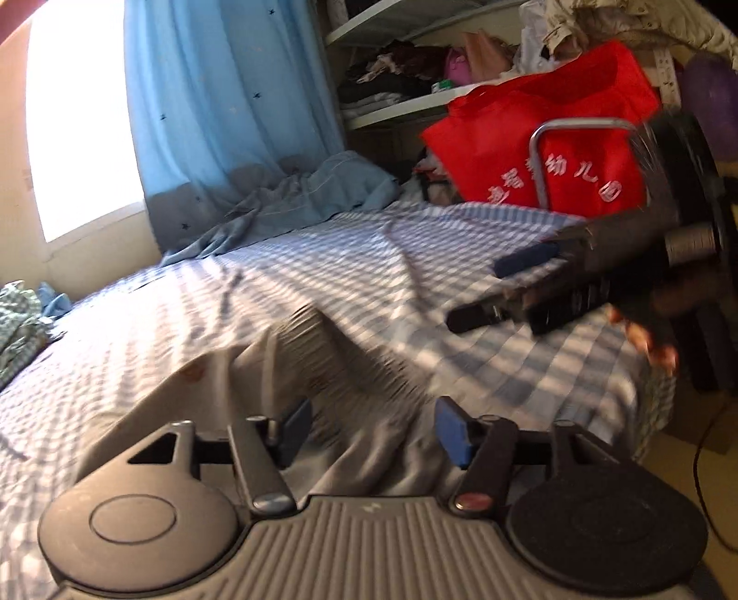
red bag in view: yes
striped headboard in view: no
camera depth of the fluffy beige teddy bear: not in view
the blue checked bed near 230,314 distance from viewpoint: 0.475 m
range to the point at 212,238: 1.062 m
